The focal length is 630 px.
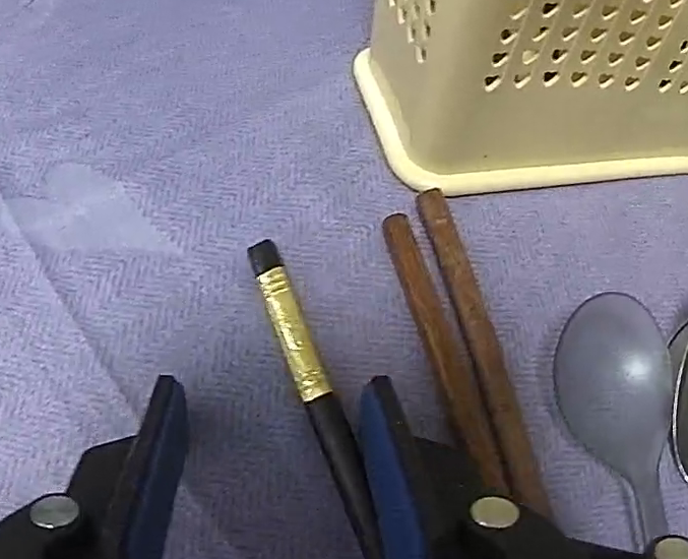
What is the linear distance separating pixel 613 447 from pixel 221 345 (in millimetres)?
93

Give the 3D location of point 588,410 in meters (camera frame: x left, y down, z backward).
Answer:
(-0.055, 0.030, -0.131)

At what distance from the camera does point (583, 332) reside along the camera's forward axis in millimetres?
135

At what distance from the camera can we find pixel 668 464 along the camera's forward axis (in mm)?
135

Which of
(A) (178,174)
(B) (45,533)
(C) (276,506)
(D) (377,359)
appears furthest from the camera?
(A) (178,174)

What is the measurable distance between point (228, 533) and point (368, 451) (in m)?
0.03

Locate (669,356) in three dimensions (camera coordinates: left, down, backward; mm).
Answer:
(-88, 22, -152)

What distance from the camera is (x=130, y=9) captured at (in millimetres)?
197

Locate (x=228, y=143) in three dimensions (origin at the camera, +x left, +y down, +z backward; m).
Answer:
(0.032, -0.038, -0.169)

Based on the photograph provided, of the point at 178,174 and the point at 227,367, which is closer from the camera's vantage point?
the point at 227,367

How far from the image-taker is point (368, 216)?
162 mm

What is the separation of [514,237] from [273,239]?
6.5 centimetres

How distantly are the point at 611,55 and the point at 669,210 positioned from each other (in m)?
0.06

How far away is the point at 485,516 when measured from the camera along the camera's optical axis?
79 millimetres

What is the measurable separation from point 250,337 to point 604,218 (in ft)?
0.35

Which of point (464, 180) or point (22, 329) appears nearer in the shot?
point (22, 329)

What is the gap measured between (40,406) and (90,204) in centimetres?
5.6

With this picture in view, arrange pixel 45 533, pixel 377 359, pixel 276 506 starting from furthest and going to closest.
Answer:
pixel 377 359
pixel 276 506
pixel 45 533

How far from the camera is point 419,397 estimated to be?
0.14 metres

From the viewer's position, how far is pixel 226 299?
143 mm

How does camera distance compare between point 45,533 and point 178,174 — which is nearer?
point 45,533

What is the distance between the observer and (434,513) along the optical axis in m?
0.08

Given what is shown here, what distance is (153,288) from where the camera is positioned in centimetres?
14.2
